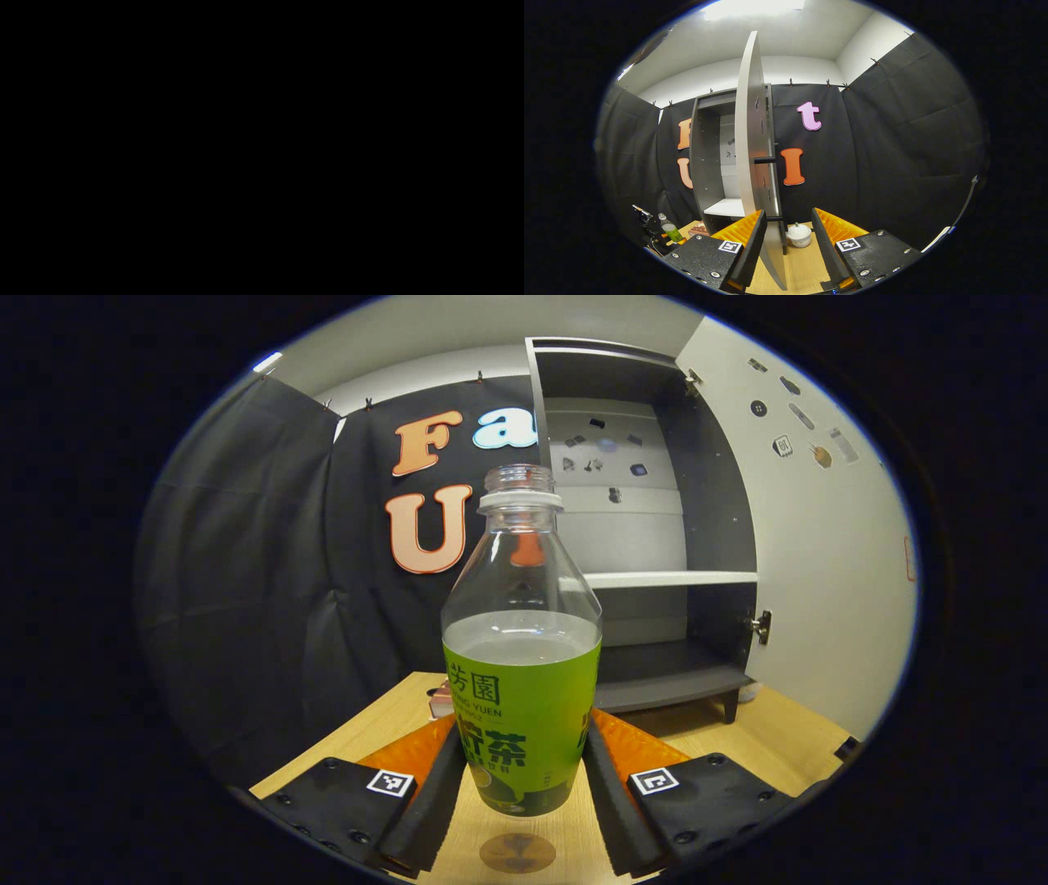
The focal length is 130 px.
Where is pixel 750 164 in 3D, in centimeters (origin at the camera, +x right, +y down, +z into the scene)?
(-4.1, 1.8, 14.0)

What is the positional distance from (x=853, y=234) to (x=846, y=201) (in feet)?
3.252

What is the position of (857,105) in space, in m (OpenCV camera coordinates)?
(0.601, -0.440, 0.950)

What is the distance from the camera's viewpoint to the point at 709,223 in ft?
1.444

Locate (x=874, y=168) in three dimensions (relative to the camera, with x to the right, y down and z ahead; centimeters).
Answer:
(65.4, 14.8, 82.1)

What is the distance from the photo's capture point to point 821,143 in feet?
3.146

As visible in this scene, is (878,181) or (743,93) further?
(878,181)

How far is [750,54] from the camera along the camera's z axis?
5.99 inches

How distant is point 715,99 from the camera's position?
0.499 m

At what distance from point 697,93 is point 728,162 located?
1088 mm

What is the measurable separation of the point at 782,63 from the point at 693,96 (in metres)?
1.156

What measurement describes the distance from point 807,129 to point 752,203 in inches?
35.29

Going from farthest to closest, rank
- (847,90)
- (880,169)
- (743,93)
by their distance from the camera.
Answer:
(847,90) → (880,169) → (743,93)

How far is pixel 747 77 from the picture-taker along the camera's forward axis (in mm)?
146

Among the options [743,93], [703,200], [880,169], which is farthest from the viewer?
[880,169]

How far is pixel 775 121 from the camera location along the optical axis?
957mm

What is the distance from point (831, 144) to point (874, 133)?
1.172 feet

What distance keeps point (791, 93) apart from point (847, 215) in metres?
1.243

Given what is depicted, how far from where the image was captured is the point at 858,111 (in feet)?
3.096

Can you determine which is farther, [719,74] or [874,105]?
[719,74]

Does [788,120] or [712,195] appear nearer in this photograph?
[712,195]

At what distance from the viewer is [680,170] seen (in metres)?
0.794

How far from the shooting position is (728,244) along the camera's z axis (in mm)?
65
